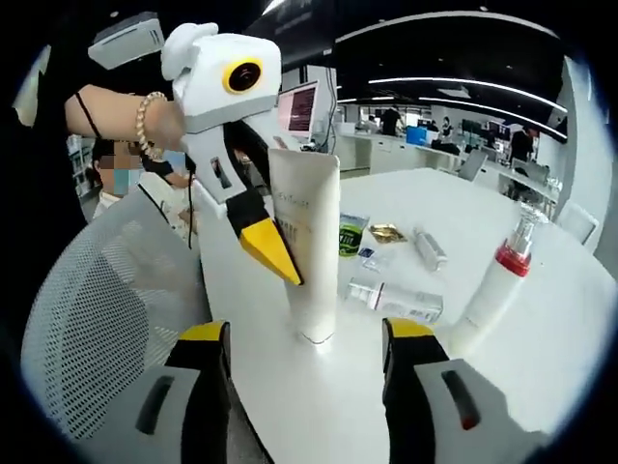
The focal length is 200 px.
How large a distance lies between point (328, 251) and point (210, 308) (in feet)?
0.739

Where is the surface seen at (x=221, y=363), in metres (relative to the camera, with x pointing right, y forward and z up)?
(-0.036, 0.068, -0.055)

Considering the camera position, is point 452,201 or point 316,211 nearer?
point 316,211

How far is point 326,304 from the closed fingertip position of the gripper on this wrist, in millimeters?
15

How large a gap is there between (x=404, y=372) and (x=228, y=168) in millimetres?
151

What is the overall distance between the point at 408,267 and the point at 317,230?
0.256m

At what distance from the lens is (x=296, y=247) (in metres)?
0.125

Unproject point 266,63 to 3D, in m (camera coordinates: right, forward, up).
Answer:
(-0.026, 0.097, 0.111)

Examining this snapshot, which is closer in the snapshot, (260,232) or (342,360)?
(260,232)

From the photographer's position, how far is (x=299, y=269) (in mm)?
132

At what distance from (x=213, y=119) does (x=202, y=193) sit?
0.055 metres

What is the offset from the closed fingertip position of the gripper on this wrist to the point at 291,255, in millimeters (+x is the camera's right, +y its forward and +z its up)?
(-21, 5, 41)

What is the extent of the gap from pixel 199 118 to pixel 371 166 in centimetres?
314.5

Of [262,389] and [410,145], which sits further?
[410,145]

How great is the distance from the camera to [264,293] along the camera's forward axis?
0.892ft

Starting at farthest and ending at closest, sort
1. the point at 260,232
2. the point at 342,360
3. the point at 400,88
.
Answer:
the point at 400,88 > the point at 342,360 > the point at 260,232

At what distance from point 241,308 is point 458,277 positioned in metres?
0.333

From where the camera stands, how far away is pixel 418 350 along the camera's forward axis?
0.231 feet

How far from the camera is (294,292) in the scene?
15.2 centimetres

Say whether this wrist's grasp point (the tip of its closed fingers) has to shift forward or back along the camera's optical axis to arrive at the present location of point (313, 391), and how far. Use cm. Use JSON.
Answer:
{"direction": "forward", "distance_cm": 2.4}

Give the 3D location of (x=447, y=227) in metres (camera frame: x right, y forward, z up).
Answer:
(0.333, 0.400, 0.013)

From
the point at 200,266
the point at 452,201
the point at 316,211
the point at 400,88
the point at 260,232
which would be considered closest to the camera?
the point at 316,211

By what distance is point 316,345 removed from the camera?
198mm

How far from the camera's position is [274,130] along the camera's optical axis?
150 millimetres

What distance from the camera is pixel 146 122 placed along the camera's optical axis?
0.452 feet

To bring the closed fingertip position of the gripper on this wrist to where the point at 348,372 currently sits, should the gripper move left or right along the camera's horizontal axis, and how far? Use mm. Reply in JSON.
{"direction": "right", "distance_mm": 30}

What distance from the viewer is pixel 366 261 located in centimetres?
31.9
